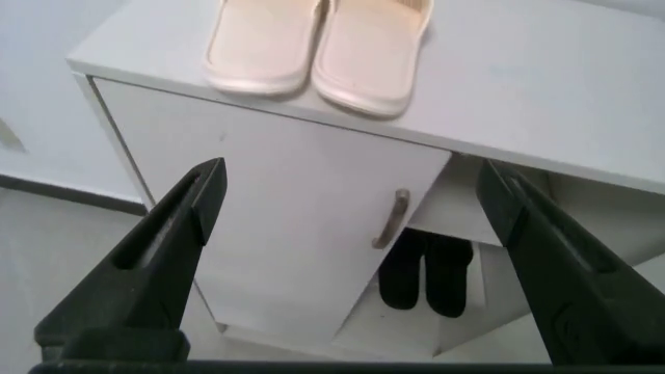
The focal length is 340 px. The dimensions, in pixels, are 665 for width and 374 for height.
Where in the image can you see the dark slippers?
(430, 272)

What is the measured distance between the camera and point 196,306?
0.80m

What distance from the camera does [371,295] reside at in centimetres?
73.7

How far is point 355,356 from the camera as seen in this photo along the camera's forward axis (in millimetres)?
673

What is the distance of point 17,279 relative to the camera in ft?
2.60

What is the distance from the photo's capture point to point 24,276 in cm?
79.5
